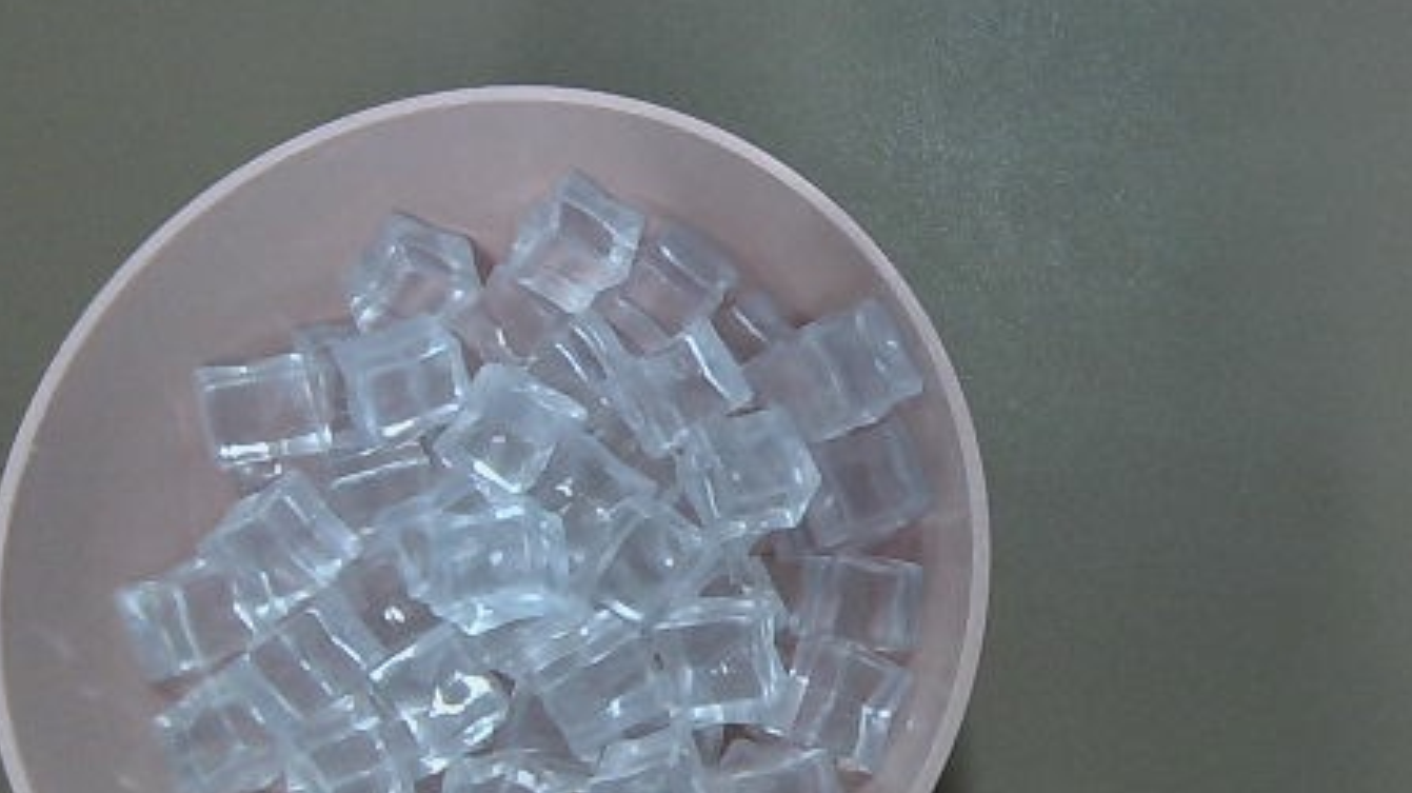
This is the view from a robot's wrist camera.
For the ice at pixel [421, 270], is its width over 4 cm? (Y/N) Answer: N
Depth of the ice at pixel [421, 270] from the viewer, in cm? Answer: approx. 34.1 cm
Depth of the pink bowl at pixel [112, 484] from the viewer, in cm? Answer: approx. 31.5 cm
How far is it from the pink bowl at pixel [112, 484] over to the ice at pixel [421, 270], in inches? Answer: approx. 3.2 in
